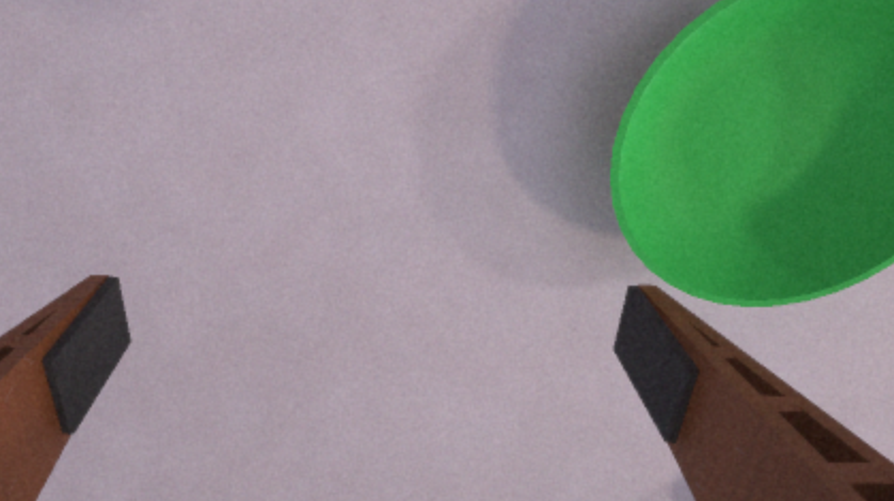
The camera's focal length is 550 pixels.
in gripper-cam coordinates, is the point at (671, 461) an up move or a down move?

Down

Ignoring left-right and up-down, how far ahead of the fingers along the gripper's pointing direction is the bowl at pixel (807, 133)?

98 mm

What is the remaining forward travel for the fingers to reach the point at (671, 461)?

99 mm

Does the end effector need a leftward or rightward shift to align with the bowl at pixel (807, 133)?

Right

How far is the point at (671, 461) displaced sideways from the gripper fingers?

Right 148 mm

